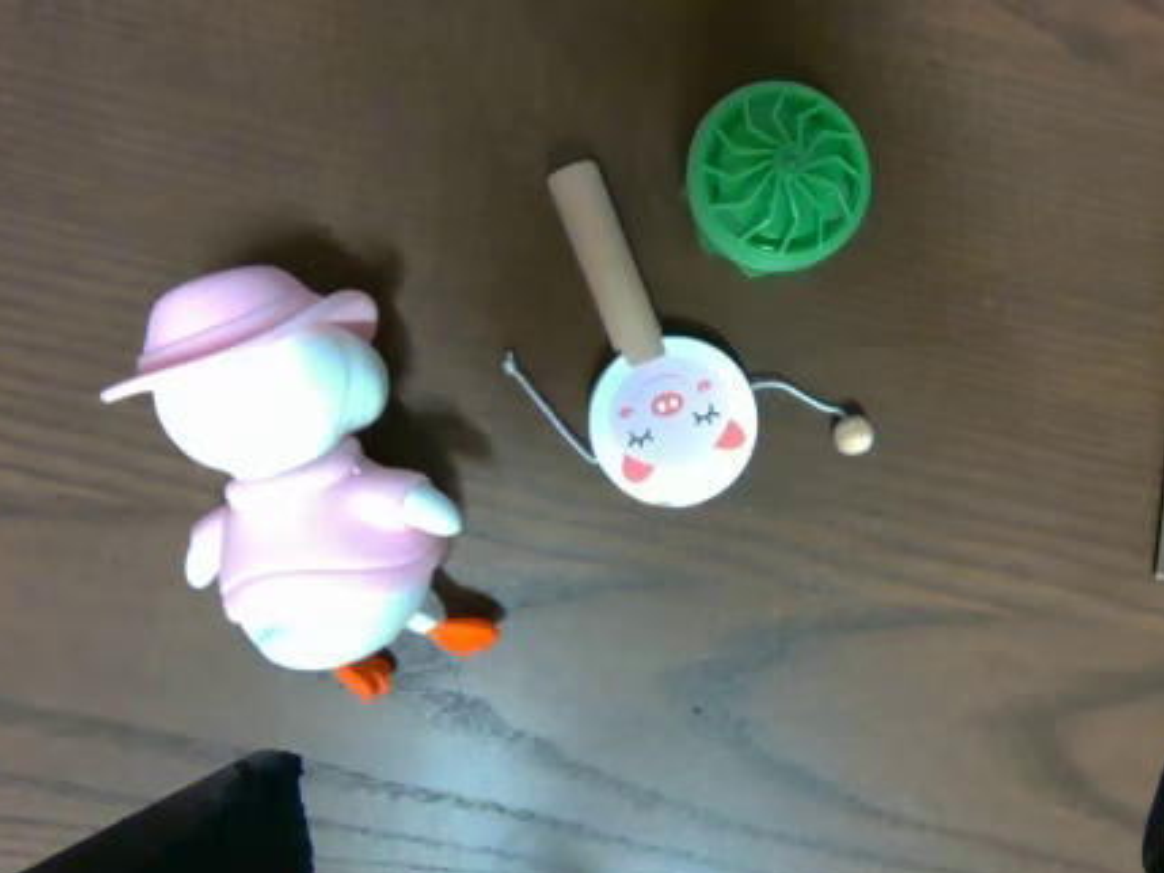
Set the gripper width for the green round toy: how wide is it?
It measures about 51 millimeters.
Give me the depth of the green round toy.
Its depth is about 239 millimeters.
